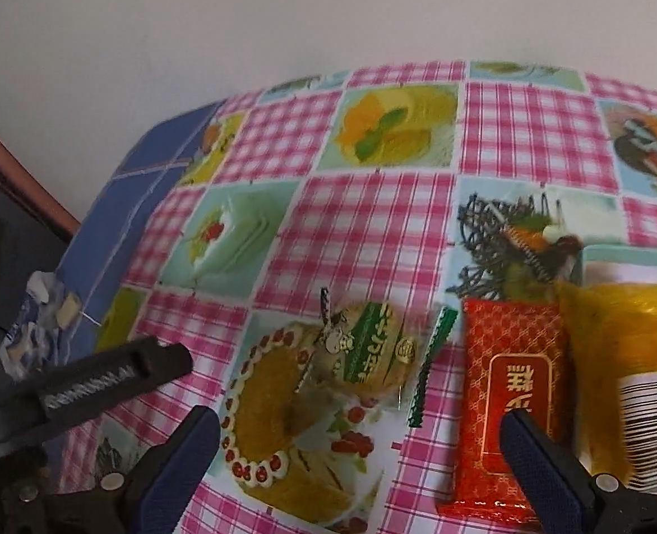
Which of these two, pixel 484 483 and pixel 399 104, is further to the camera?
pixel 399 104

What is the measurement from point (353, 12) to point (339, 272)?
0.294m

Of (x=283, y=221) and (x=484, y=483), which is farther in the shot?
(x=283, y=221)

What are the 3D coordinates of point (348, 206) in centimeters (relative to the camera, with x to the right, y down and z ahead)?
(1.4, -4.5, 25.4)

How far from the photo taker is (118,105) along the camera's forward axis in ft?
1.770

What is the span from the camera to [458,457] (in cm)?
13.5

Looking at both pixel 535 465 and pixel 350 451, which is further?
pixel 350 451

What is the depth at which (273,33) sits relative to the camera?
1.157 feet

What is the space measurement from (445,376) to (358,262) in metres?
0.093

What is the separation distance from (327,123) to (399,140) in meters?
0.085

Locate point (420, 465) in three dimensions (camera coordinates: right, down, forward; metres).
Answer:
(0.045, 0.098, 0.146)

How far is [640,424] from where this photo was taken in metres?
0.066

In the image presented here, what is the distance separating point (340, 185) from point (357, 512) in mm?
227

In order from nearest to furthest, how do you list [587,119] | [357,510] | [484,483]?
[484,483], [357,510], [587,119]

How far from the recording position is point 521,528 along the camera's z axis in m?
0.109

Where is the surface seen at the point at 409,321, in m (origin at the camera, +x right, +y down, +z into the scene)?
(0.046, 0.031, 0.189)

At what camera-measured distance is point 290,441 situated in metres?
0.177

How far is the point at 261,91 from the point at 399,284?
1.154 feet

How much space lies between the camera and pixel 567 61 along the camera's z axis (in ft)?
0.793

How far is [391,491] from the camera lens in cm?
14.4

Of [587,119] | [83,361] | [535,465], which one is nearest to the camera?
[535,465]

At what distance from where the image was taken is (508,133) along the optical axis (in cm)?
23.3

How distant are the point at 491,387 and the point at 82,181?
1181 mm
